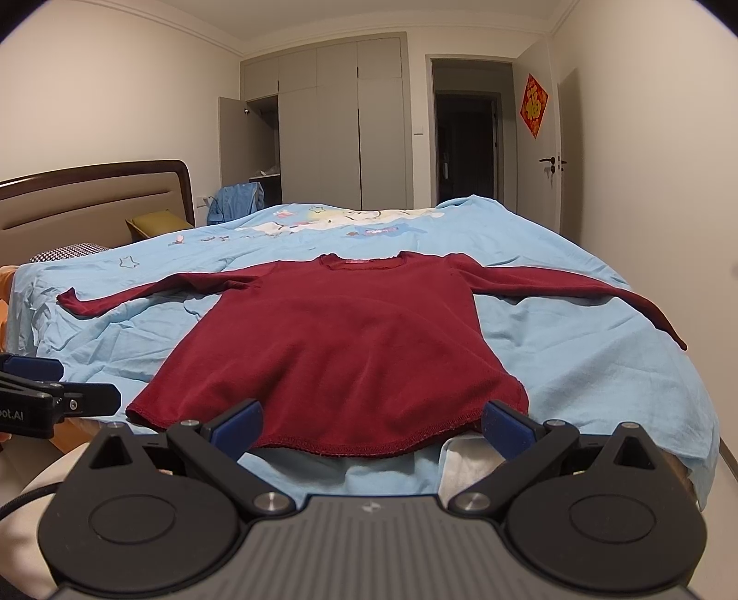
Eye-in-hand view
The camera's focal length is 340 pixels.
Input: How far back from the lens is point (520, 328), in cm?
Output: approximately 41.5 cm
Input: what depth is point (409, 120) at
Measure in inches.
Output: approximately 109.4 in
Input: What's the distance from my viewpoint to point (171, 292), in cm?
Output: approximately 56.5 cm
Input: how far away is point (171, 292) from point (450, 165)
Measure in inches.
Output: approximately 171.2 in
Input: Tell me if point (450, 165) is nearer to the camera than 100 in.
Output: no
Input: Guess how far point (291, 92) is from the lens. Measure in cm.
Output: approximately 283.4 cm
